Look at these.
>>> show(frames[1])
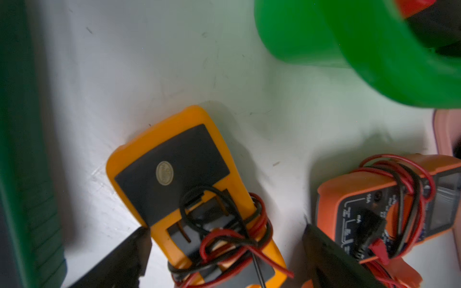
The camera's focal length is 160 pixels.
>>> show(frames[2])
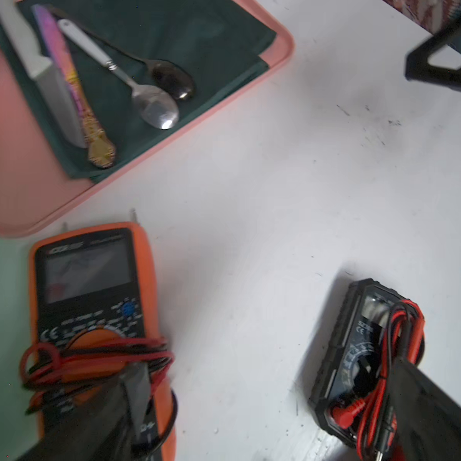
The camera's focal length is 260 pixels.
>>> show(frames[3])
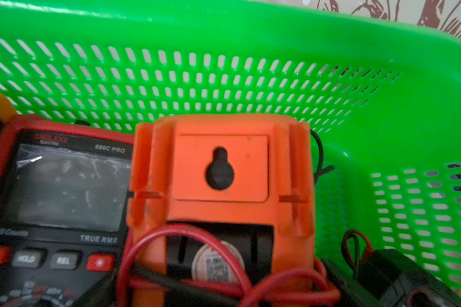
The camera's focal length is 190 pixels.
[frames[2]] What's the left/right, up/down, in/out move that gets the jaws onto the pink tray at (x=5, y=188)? Travel 0.242 metres left, 0.009 metres up and 0.163 metres forward.
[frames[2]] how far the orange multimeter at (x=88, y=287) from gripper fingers It measures 0.160 metres.
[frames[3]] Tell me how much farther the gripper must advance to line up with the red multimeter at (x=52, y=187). It's 0.020 metres.
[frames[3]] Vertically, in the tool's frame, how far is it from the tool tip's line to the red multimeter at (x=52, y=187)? Around 0.031 metres up, I think.
